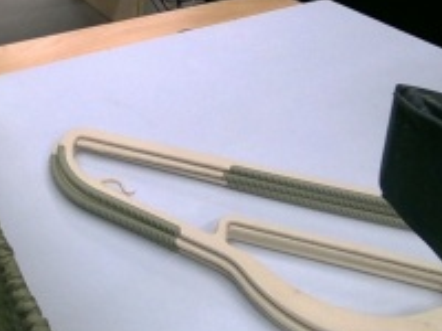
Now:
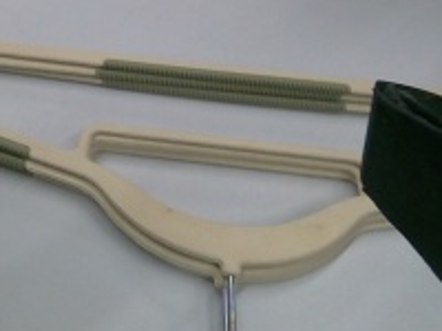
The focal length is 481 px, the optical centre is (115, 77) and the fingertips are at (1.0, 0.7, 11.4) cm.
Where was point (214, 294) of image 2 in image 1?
out of view
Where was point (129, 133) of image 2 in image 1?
[257, 226]
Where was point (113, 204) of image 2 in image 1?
[251, 281]
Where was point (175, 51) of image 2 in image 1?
[286, 166]
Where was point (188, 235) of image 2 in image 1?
[316, 313]
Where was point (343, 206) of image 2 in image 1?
out of view
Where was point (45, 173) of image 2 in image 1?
[192, 250]
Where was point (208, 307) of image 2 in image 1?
out of view
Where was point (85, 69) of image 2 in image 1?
[214, 171]
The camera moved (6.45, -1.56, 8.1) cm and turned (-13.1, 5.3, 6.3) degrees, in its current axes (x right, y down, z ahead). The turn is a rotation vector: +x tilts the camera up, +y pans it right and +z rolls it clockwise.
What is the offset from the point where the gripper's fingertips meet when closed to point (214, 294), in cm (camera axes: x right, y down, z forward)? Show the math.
Match in image 1: out of view, so can't triangulate
Depth: about 21.3 cm
Right of the camera = (x - centre x) * depth / focal length = (214 - 115) * 21.3 / 481 = 4.4 cm
Down from the camera = (y - centre y) * depth / focal length = (294 - 77) * 21.3 / 481 = 9.6 cm
Offset = (right, down, depth) - fingertips = (4.4, 9.6, 21.3) - (1.0, 0.7, 11.4) = (3.4, 8.9, 9.9) cm
If I closed now, would that point be between the fingertips? no
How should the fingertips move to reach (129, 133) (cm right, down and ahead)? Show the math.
Match in image 1: (257, 226)
Lens distortion: small
With the camera's turn undone = (257, 226) rotated by (13.1, -5.3, -6.3) degrees = (214, 97)
Parallax in x = 214 - 129 = 85 px
Pixels from centre = 214 - 115 = 99 px
Depth = (focal length * move right - pixels from centre * move ahead) / parallax = (481 * 6.45 - 99 * 8.1) / 85 = (3102.45 - 801.9) / 85 = 2300.55 / 85 = 27.1 cm
Right of the camera = (x - centre x) * depth / focal length = (129 - 115) * 27.1 / 481 = 0.8 cm
Down from the camera = (y - centre y) * depth / focal length = (133 - 77) * 27.1 / 481 = 3.2 cm
Offset = (right, down, depth) - fingertips = (0.8, 3.2, 27.1) - (1.0, 0.7, 11.4) = (-0.2, 2.5, 15.7) cm
If I closed now, would that point be between the fingertips? no
